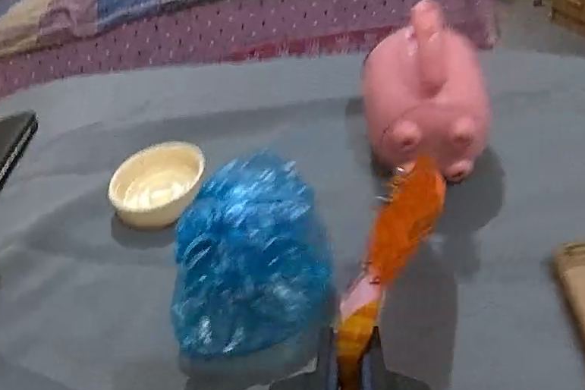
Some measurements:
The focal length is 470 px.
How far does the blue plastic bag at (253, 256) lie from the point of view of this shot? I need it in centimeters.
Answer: 18.1 cm
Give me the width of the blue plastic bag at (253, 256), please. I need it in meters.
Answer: 0.066 m
